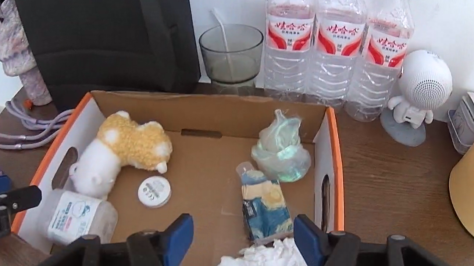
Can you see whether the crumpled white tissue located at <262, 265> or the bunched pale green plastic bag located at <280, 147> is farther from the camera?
The bunched pale green plastic bag.
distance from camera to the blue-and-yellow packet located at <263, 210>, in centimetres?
27.2 centimetres.
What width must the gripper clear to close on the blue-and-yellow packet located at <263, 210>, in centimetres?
4.6 centimetres.
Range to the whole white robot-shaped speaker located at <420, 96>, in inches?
11.8 inches.
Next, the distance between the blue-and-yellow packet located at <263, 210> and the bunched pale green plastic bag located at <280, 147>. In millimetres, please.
68 millimetres.
